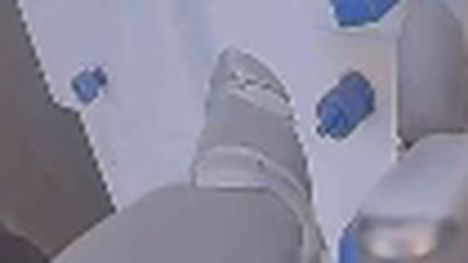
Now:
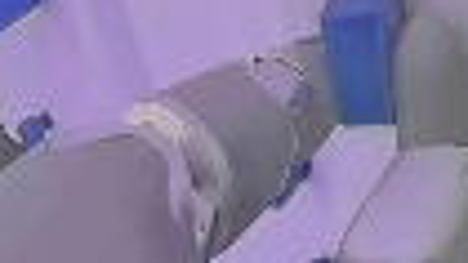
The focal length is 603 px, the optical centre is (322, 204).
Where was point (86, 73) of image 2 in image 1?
[150, 21]
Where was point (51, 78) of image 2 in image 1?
[111, 27]
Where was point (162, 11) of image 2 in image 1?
out of view
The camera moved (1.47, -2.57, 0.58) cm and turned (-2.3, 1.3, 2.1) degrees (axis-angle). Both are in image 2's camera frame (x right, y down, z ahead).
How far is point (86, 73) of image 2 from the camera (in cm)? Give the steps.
Match in image 1: (150, 21)
Lens distortion: too large to triangulate
Depth by eye ≈ 22.5 cm
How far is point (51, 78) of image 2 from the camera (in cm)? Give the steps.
Match in image 1: (111, 27)
Lens distortion: too large to triangulate
Depth by eye ≈ 24.8 cm
